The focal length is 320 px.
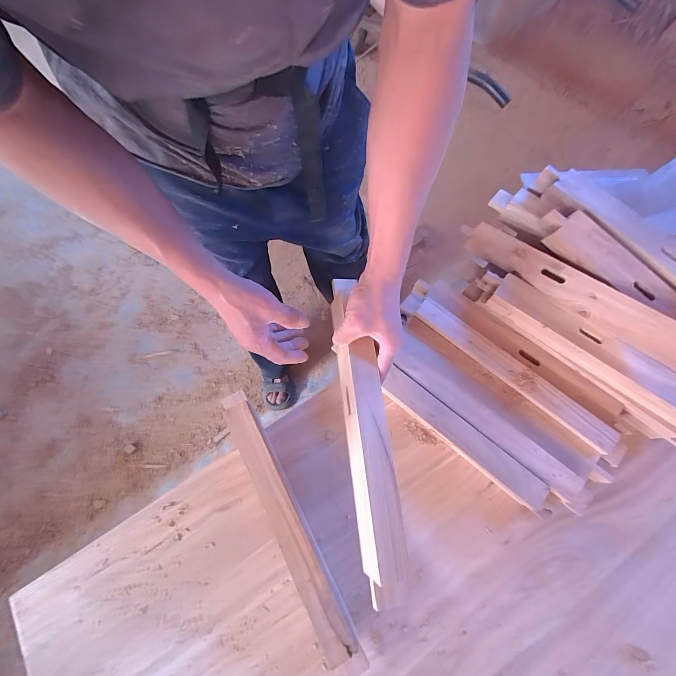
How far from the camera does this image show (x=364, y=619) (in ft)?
1.414

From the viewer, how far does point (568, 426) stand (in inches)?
18.98

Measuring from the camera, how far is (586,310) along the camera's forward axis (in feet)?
1.567

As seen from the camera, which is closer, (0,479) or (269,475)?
(269,475)

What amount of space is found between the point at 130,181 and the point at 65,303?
1319mm

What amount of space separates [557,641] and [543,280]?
50.7 centimetres

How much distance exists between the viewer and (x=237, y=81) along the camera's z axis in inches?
11.88

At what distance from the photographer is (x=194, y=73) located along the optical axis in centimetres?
28.5

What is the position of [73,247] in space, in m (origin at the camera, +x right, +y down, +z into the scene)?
(-1.157, -0.395, 1.394)

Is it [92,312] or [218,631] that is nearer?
[218,631]

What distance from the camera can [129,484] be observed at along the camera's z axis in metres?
1.048

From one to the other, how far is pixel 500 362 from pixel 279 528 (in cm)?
41.1

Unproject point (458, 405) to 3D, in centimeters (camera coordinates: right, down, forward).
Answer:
(18.2, 10.2, 48.2)

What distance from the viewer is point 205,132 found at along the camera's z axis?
1.138ft

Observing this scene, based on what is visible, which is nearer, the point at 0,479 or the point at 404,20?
the point at 404,20

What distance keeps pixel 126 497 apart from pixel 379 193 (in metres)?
1.199

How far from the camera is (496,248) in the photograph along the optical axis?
55.2cm

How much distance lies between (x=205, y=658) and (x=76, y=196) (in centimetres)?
57.7

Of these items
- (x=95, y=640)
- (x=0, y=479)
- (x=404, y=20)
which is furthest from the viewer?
(x=0, y=479)

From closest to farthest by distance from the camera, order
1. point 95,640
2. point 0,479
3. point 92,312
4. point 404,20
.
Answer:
point 404,20
point 95,640
point 0,479
point 92,312

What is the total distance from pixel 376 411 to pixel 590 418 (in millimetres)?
351

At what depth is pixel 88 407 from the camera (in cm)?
114.0

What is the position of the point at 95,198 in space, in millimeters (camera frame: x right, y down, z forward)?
(-236, -136, 310)
